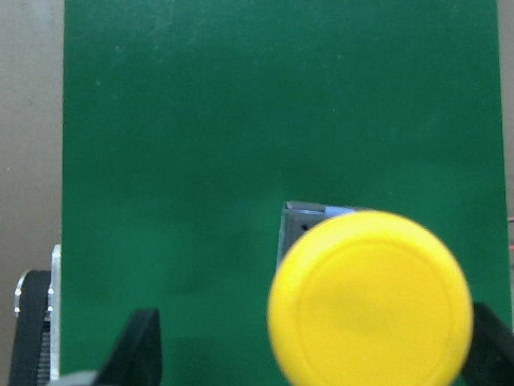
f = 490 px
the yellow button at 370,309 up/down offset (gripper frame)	up by 1.8 centimeters
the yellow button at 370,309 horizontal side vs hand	right
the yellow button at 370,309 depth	12.6 centimeters
